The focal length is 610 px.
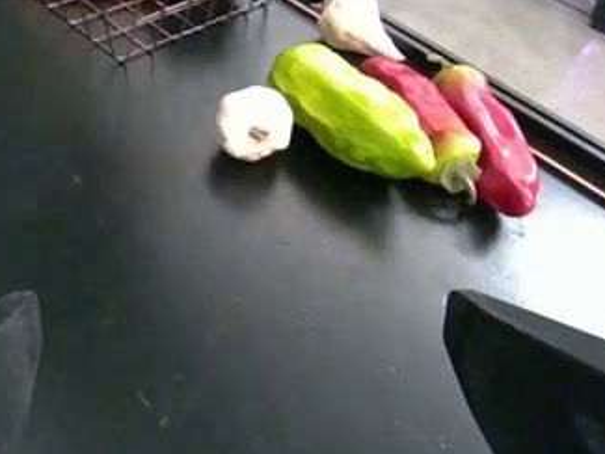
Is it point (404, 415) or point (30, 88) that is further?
point (30, 88)

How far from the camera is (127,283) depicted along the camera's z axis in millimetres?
296

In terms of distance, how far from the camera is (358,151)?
369mm

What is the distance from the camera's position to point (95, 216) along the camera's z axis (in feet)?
1.04

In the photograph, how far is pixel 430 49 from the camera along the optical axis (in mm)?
487

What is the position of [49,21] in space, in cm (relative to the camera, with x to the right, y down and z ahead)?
(-19.1, -15.7, 43.0)

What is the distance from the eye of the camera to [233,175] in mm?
366

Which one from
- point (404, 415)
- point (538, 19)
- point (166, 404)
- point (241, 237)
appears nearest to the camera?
point (166, 404)

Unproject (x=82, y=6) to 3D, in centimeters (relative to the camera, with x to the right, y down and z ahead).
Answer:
(-17.3, -17.5, 45.2)

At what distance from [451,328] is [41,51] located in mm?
386

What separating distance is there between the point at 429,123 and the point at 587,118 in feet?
6.63

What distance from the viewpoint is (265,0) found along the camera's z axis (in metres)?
0.52

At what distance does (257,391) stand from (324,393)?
0.03 m

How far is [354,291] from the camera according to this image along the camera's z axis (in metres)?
0.33

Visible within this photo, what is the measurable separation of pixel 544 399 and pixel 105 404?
0.685ft

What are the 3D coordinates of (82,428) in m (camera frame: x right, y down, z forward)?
(-0.092, 0.085, 0.244)

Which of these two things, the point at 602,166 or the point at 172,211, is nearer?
the point at 172,211

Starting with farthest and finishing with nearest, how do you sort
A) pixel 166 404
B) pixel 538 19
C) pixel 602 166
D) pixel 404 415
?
pixel 538 19 > pixel 602 166 > pixel 404 415 > pixel 166 404

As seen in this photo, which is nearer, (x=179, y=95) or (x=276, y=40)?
(x=179, y=95)

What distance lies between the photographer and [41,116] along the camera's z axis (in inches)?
14.17

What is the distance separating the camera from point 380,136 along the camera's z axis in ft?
1.18

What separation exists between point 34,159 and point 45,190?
27 millimetres

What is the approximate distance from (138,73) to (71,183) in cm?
12.0
